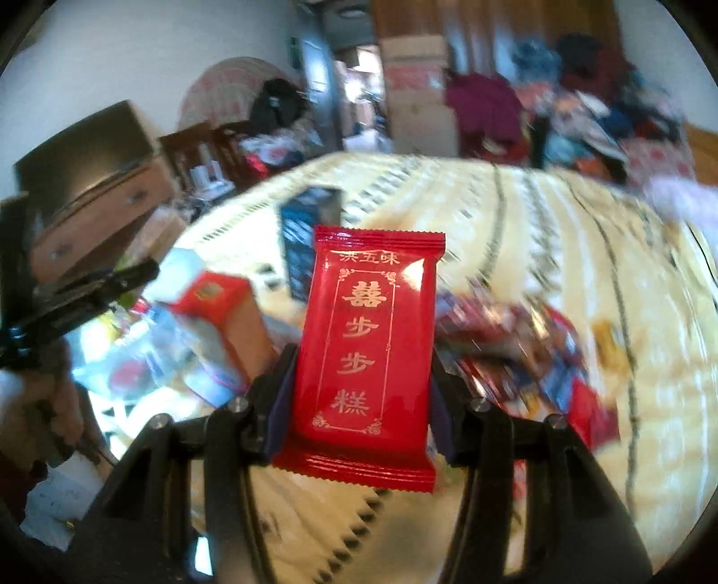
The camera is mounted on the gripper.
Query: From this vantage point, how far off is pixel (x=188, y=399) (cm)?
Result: About 31.6 centimetres.
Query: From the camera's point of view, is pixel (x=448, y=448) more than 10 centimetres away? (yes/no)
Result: No.
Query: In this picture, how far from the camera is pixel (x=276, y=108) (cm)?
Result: About 181.9 centimetres.
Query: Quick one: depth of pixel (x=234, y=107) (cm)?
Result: About 170.8 centimetres.
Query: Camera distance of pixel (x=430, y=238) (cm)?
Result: About 11.9 centimetres.
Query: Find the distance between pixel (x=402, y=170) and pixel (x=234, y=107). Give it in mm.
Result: About 1628 millimetres.
